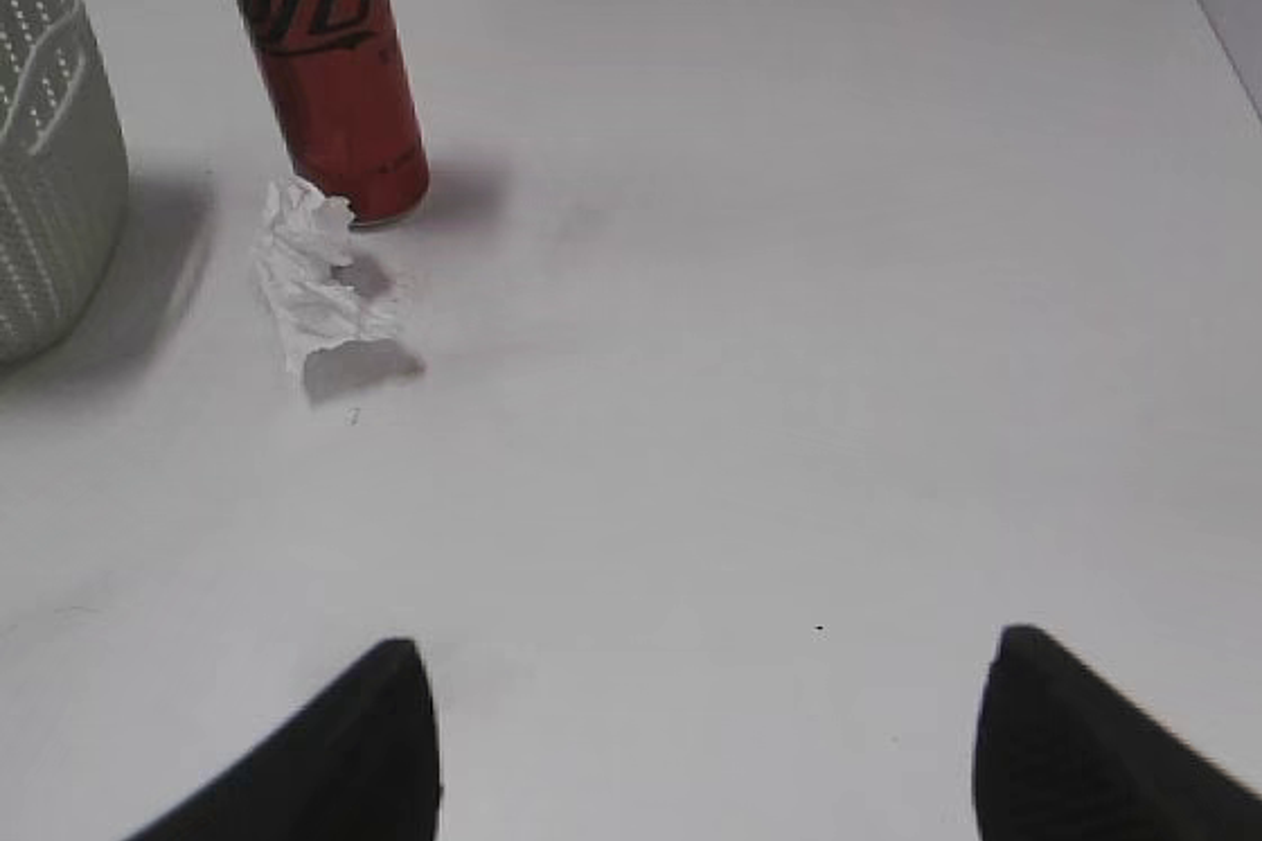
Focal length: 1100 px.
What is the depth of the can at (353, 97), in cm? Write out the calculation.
Actual span ≈ 5.8 cm
Edges: (277, 116), (409, 85)
Span in pixels = √((409 - 277)² + (116 - 85)²) = 136 px
Distance from the camera = focal length · actual span / span in pixels = 1100 · 5.8 / 136 = 46.9 cm
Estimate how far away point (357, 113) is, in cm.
48.6
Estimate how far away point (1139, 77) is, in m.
0.601
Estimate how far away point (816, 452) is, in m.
0.430
